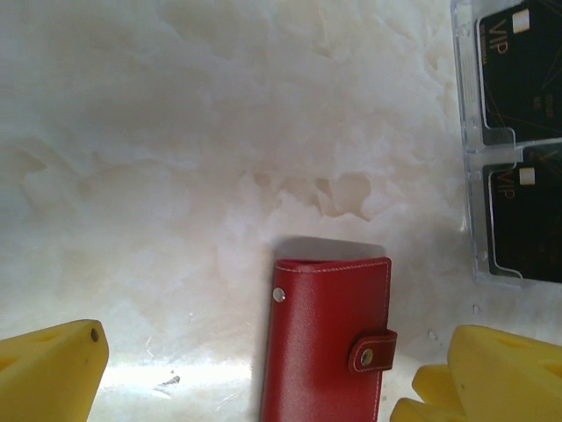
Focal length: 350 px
[request] In the gripper's frame of reference, is the card holder at <330, 347> up or down from the jaws' axis, and how much?
[reply] Just 6.7 centimeters down.
[request] If you want to line up with the card holder at <330, 347>, is it a left or a right move?
[reply] The card holder at <330, 347>? right.
[request] How far are the gripper fingertips from the dark credit card at <523, 200>?
[reply] The fingertips are 22.4 centimeters from the dark credit card at <523, 200>.
[request] What advance is still needed to bring the fingertips level with the card holder at <330, 347>?
[reply] Something like 5.9 centimeters.
